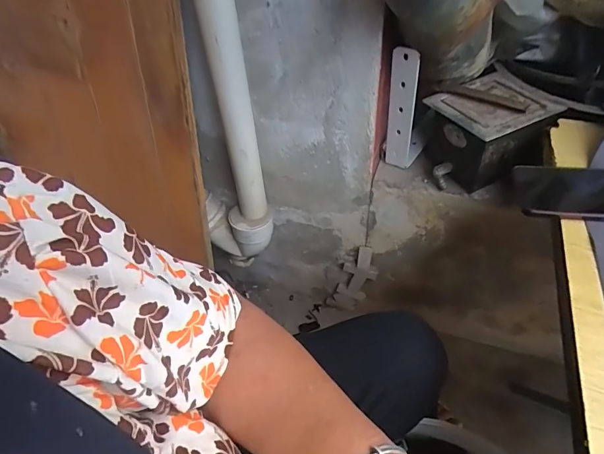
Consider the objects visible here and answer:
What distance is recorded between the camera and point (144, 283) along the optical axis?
192 millimetres

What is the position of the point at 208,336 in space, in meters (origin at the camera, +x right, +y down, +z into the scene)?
(-0.061, 0.071, 0.250)

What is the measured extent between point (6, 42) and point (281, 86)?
417 millimetres

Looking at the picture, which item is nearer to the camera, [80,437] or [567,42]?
[80,437]

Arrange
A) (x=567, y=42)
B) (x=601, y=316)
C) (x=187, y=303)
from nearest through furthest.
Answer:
1. (x=187, y=303)
2. (x=601, y=316)
3. (x=567, y=42)

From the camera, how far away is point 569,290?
0.359m

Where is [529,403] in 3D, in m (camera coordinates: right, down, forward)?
(0.447, 0.346, 0.755)

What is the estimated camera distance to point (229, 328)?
281mm

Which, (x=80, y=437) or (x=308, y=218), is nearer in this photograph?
(x=80, y=437)

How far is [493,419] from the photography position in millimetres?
743

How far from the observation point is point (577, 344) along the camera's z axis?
1.069ft

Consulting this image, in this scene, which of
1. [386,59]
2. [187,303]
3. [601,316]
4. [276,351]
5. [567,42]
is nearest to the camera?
[187,303]

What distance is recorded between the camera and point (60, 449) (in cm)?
13.9

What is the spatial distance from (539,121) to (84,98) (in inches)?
26.33

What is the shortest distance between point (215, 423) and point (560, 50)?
2.278ft

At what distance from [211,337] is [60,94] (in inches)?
22.42

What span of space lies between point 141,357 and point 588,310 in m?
0.371

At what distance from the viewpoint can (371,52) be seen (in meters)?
0.490

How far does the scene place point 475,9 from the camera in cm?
40.2

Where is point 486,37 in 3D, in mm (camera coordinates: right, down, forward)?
(240, -245, 499)

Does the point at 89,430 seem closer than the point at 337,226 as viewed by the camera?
Yes

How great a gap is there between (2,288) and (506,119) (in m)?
0.566

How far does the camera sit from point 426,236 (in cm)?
67.3
